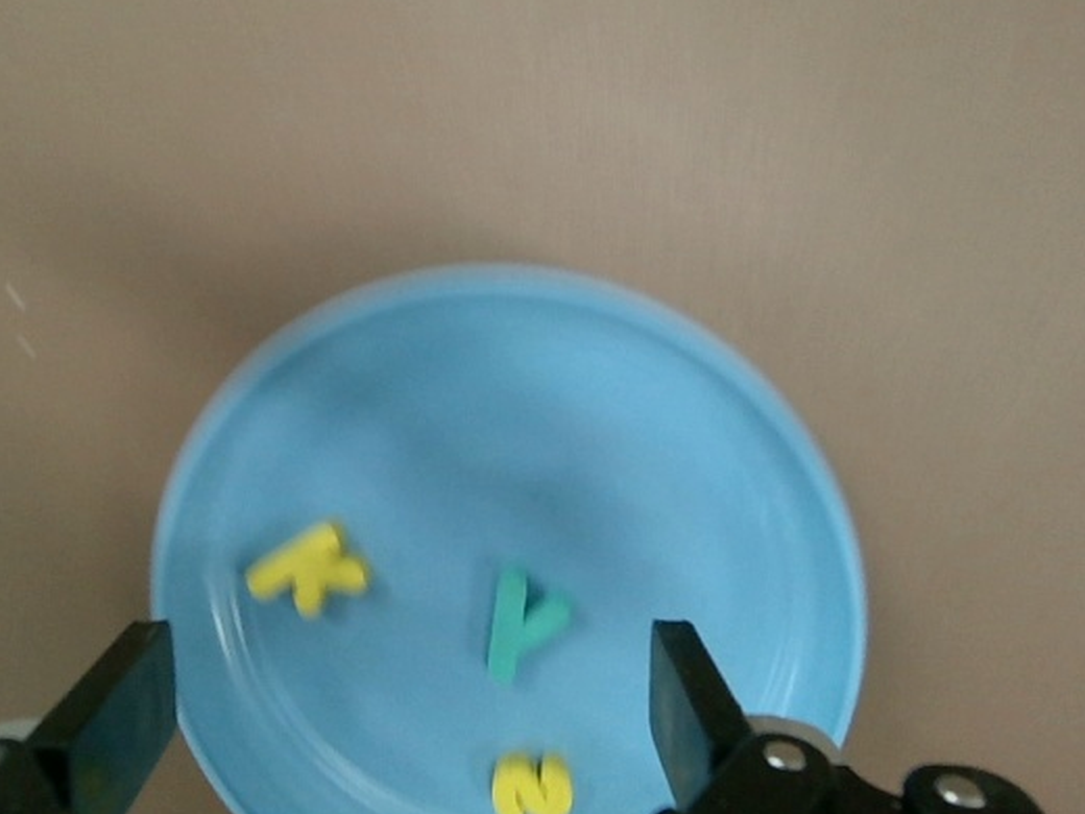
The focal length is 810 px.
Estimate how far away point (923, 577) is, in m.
0.234
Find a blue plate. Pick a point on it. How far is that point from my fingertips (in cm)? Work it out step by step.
Where the fingertips would meet: at (414, 638), depth ~ 16.4 cm
Blue plate: at (485, 418), depth ~ 23.7 cm
Ahead = object depth - fingertip depth = 23.7 - 16.4 = 7.3 cm
Right of the fingertips ~ 1.6 cm
Down from the fingertips ~ -3.7 cm
Distance = sqrt(ahead**2 + right**2 + down**2) = sqrt(7.3**2 + 1.6**2 + (-3.7)**2) = 8.3 cm
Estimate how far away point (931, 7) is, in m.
0.215
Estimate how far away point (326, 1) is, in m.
0.232
